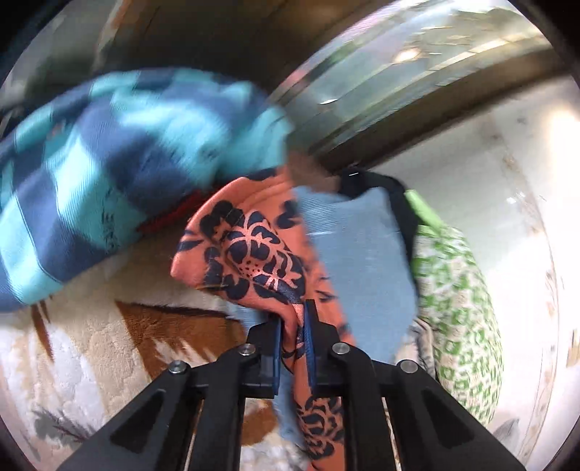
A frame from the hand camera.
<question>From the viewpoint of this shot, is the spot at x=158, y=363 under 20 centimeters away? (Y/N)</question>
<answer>Y.</answer>
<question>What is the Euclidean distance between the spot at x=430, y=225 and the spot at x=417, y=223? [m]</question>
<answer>0.034 meters</answer>
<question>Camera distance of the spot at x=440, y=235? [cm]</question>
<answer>38.3 centimeters.</answer>
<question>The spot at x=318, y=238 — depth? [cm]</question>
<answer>About 21.4 centimeters.</answer>
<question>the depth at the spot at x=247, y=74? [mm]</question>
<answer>453 millimeters from the camera.</answer>
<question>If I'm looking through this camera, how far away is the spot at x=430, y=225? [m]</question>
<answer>That's 0.388 meters.</answer>
